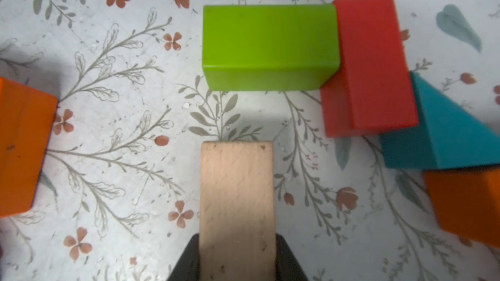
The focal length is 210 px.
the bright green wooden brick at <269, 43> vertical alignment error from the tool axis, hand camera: up by 3.1in
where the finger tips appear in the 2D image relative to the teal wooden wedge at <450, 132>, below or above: below
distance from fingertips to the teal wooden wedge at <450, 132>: 4.0in
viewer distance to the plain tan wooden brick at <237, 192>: 3.2in
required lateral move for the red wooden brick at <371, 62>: right
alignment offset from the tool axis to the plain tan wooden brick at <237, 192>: left by 0.1in, then up by 1.2in
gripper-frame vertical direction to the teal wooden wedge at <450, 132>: up
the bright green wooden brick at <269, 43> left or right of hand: right
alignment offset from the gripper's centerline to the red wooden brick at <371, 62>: right by 2.2in, then up by 2.9in
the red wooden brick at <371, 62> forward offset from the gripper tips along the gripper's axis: 1.2in
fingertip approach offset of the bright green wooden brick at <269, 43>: 1.3in
